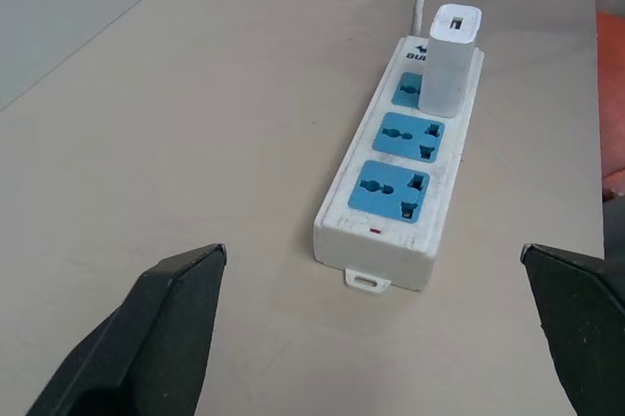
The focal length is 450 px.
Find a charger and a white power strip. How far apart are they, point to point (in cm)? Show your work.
Charger: pixel (452, 33), depth ≈ 23.4 cm
White power strip: pixel (379, 222), depth ≈ 21.6 cm
Offset in the image plane ≈ 10.6 cm
Depth offset = 23.4 − 21.6 = 1.8 cm
Straight-line distance = √(offset in the image plane² + depth offset²) = √(10.6² + 1.8²) = 10.8 cm
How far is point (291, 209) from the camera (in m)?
0.259
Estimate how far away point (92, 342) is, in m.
0.064
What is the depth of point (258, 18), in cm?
38.8
